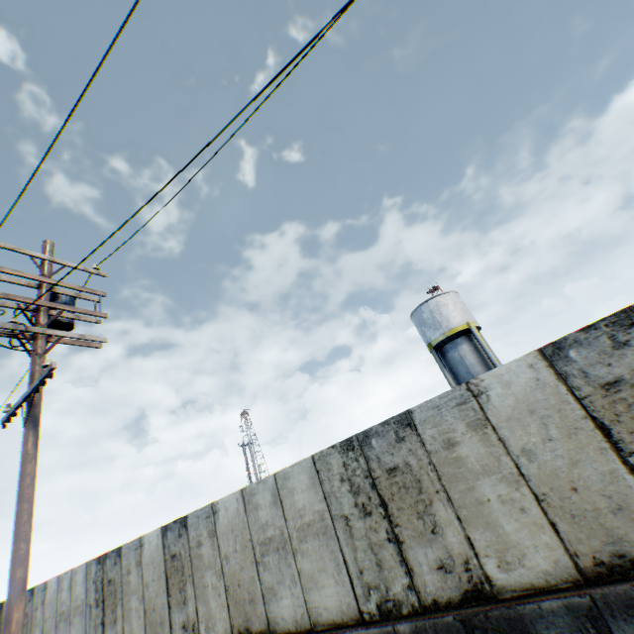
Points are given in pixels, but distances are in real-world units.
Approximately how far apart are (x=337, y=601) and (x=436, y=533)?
8.26ft

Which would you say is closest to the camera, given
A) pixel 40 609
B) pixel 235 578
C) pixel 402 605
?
pixel 402 605

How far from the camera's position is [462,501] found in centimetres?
525

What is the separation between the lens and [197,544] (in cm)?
852

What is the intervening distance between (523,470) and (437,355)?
762 inches

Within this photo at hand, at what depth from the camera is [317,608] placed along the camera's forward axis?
20.5 ft

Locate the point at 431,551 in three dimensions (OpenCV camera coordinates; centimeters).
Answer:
(193, 395, 534)

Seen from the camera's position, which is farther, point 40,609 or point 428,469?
point 40,609

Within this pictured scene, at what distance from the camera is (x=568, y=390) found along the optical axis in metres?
4.78

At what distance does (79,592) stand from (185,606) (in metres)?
6.38

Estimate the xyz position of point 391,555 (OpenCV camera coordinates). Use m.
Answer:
(1.34, 4.27, 5.69)

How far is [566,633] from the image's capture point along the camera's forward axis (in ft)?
13.8

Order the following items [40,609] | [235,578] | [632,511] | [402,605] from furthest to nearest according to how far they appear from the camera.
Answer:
1. [40,609]
2. [235,578]
3. [402,605]
4. [632,511]

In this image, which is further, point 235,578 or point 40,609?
point 40,609

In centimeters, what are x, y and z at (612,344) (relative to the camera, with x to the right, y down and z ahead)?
(429, 40, 460)

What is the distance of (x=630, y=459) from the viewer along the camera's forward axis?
13.9ft

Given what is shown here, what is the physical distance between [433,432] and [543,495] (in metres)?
1.72

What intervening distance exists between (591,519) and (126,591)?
12.5 metres

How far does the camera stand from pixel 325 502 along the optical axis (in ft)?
21.8

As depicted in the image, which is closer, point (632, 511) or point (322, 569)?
point (632, 511)

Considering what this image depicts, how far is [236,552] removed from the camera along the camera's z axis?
7.71 meters

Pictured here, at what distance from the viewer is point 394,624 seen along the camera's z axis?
5387 mm

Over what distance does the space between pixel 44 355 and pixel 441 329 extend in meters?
22.2
